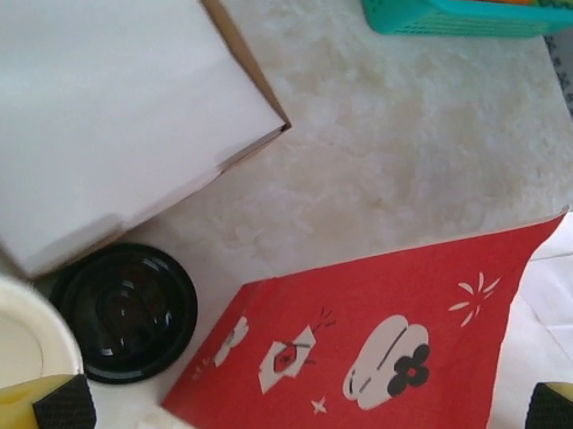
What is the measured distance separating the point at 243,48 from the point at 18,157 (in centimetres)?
17.0

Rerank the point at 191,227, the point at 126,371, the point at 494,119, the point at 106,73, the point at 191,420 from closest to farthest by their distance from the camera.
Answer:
1. the point at 191,420
2. the point at 126,371
3. the point at 106,73
4. the point at 191,227
5. the point at 494,119

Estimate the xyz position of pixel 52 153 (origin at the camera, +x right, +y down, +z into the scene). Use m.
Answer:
(-0.142, -0.037, 0.286)

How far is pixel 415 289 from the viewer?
0.188 m

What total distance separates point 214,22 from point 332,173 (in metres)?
0.162

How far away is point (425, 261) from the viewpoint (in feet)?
0.636

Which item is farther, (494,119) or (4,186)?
(494,119)

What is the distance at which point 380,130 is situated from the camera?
1.524 ft

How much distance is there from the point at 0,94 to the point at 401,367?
10.73 inches

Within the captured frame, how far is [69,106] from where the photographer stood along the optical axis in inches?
11.69

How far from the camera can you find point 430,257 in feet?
0.629

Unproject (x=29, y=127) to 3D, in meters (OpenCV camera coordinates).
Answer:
(-0.154, -0.052, 0.284)

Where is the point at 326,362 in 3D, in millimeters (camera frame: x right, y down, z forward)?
(18, 66, 200)

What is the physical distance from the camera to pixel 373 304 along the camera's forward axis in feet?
0.668

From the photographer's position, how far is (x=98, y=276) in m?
0.288

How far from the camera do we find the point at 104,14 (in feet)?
1.047

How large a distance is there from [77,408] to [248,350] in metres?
0.181

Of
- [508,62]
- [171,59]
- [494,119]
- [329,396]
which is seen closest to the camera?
[329,396]

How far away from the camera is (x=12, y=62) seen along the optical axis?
28.7 cm

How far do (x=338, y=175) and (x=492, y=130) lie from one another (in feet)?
0.787

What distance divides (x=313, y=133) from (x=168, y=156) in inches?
6.13

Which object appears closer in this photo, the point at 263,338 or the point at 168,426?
the point at 263,338

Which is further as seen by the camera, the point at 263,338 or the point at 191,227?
the point at 191,227
